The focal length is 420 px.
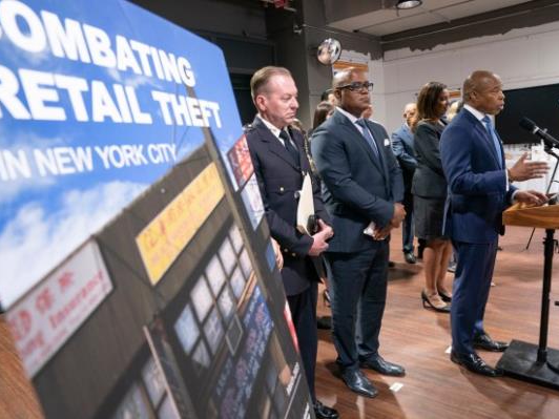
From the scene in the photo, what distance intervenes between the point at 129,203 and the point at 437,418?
1.81 m

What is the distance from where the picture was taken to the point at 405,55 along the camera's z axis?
7297 mm

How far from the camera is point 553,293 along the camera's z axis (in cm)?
317

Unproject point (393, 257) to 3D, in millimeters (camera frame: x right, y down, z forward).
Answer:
(1194, 506, 4434)

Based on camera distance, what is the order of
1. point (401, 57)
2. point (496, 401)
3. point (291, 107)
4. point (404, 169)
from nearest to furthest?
point (291, 107), point (496, 401), point (404, 169), point (401, 57)

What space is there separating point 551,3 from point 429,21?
1611 millimetres

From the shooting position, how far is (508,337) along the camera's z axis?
2.54 meters

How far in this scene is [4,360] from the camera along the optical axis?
112 inches

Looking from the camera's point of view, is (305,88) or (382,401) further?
(305,88)

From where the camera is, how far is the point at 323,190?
217 cm

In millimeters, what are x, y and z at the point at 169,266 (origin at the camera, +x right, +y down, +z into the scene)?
(-151, 78, 582)

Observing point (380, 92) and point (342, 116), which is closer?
point (342, 116)

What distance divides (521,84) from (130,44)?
6940 millimetres

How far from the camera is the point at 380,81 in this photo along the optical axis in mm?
7578

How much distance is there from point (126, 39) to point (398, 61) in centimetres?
750

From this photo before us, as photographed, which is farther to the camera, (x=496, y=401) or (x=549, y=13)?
(x=549, y=13)

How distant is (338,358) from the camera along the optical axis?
2.13 m

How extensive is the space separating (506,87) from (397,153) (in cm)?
360

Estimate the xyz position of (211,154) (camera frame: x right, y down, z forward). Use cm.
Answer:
(-13, -10, 79)

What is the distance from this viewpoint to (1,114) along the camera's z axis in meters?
0.41

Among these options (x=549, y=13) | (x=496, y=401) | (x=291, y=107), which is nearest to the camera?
(x=291, y=107)

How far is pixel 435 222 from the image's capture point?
293 cm

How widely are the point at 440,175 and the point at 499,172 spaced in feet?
3.19
